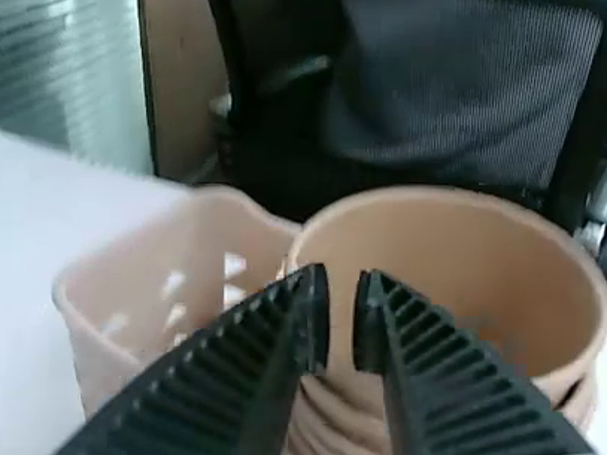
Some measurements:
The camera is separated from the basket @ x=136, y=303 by 0.230 m.
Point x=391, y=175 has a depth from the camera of 0.743 m.
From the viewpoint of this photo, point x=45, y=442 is 0.349 m away.
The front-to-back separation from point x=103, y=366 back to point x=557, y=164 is 0.442 m.
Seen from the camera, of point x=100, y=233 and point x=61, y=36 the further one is point x=61, y=36.
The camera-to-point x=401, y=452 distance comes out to 0.097 m.
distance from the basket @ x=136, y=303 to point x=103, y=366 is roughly 0.034 m
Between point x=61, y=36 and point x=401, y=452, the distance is 1.043 m.
